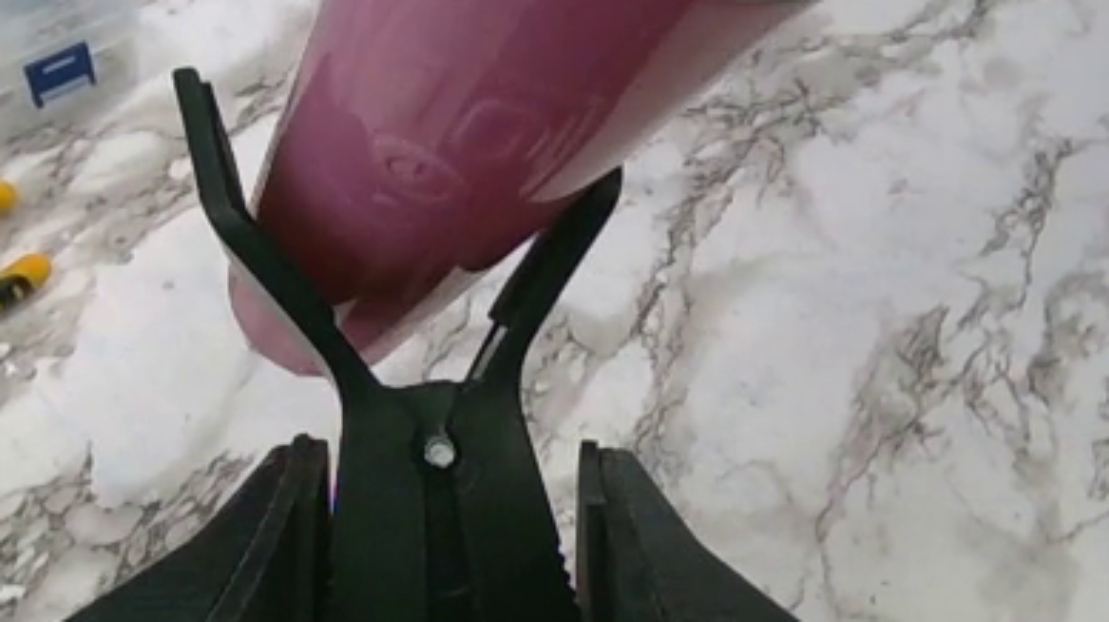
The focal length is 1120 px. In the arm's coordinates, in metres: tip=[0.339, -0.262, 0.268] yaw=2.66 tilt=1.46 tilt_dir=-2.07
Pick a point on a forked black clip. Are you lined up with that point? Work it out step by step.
Forked black clip: pixel (443, 606)
Where the gripper would land, going straight down: (463, 478)
Gap right in the image ≈ -0.003 m
Gap up in the image ≈ -0.022 m
Image right, in the arm's axes = (cos(yaw), sin(yaw)) = (cos(2.66), sin(2.66)) = (-0.886, 0.463)
Image up, in the arm's axes = (-sin(yaw), cos(yaw)) = (-0.463, -0.886)
Move = gap right × image right + gap up × image up = -0.003 × (-0.886, 0.463) + (-0.022) × (-0.463, -0.886) = (0.013, 0.018) m
New position = tip + move = (0.339, -0.262) + (0.013, 0.018) = (0.352, -0.244) m
Length of the move = √(0.013² + 0.018²) = 0.022 m
Lined up (within 0.02 m)? 0.022 ≥ 0.02, so no
